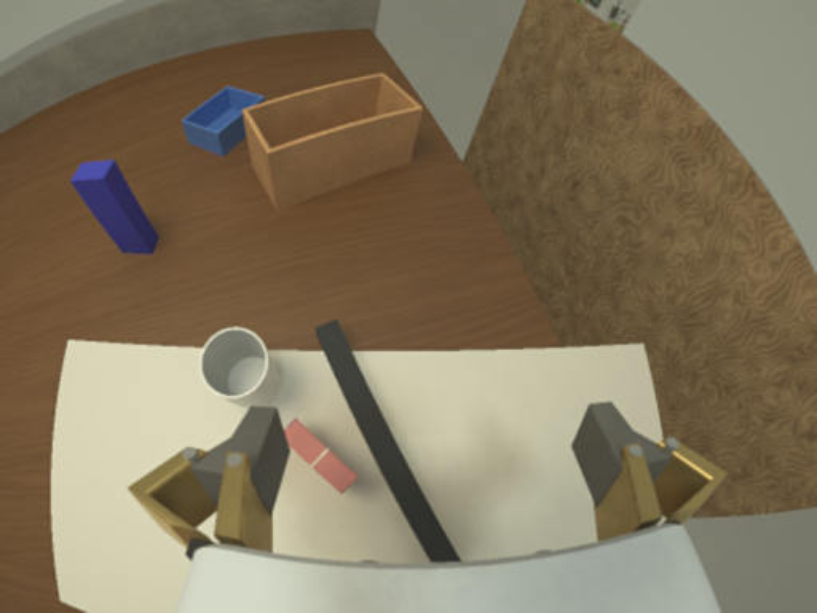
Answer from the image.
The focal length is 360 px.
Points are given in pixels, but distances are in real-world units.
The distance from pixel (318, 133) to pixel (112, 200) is 7.0 inches.
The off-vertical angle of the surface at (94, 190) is 0°.
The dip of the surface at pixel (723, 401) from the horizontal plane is 90°.
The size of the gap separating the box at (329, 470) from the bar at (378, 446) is 0.6 inches.
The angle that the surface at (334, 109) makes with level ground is 90°.
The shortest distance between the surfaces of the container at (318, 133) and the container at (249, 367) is 5.5 inches.
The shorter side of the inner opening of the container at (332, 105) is 2.6 inches.
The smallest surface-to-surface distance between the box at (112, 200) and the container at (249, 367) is 5.5 inches.
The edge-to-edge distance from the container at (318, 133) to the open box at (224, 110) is 1.6 inches.
